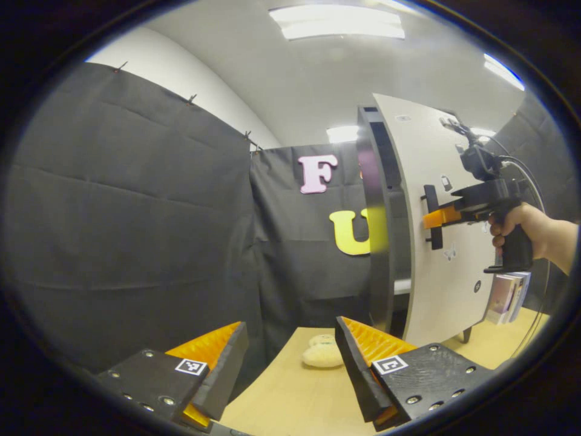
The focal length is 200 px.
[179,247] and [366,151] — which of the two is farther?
[179,247]

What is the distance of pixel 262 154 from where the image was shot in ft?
4.932

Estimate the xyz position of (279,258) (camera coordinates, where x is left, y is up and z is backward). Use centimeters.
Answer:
(6.3, -27.7, -112.9)

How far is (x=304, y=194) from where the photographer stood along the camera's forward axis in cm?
132.4

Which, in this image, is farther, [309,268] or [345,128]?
[345,128]

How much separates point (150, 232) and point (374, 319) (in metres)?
0.937

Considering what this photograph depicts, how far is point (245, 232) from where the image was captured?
1.139 metres

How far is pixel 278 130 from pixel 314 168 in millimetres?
2217

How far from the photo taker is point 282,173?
1411mm

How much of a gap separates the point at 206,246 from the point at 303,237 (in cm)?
58.2

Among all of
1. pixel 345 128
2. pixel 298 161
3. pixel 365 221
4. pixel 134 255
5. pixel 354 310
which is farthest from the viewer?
pixel 345 128

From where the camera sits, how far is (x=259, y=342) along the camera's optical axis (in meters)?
0.929

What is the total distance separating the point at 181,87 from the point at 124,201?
132.2 centimetres

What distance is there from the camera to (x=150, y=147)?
0.616 meters

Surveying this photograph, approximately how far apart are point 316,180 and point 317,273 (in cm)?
73.8

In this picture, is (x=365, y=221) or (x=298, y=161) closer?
(x=365, y=221)

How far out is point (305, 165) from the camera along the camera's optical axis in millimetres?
1427

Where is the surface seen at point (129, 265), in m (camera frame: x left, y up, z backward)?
(0.549, -0.184, -0.473)

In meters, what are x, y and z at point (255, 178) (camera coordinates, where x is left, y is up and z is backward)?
(0.249, 0.319, -1.348)

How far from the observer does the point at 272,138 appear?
306.6 cm

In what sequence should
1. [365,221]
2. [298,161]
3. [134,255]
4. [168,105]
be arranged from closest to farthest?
[134,255] < [168,105] < [365,221] < [298,161]

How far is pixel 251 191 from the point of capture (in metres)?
1.326

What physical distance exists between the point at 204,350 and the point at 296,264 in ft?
3.498
